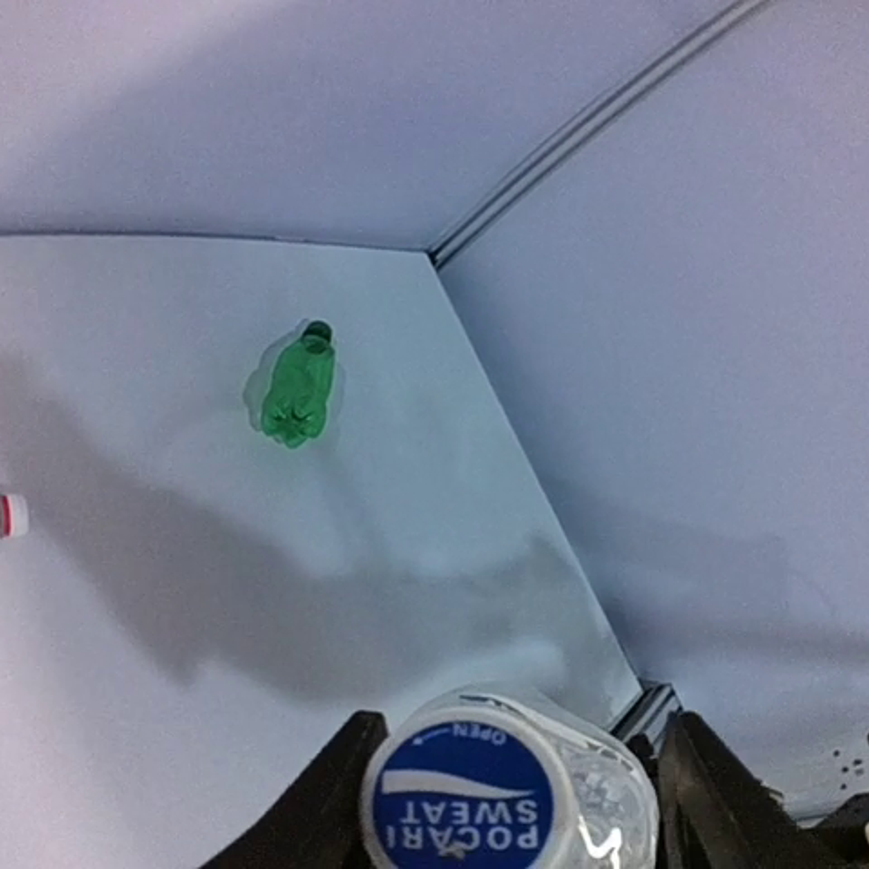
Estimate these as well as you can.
For which would a laser rangefinder at the camera measure a shorter light flight time: the small white cap @ (15, 511) or the blue-white label @ (462, 797)?
Answer: the blue-white label
To push the small white cap @ (15, 511) off the farther of the photo's left and right edges, which side of it do I poke, right or left?
Answer: left
Looking from the camera, should the label 'the blue-white label @ (462, 797) is on the right of the small white cap @ (15, 511)' be rejected?
Answer: no
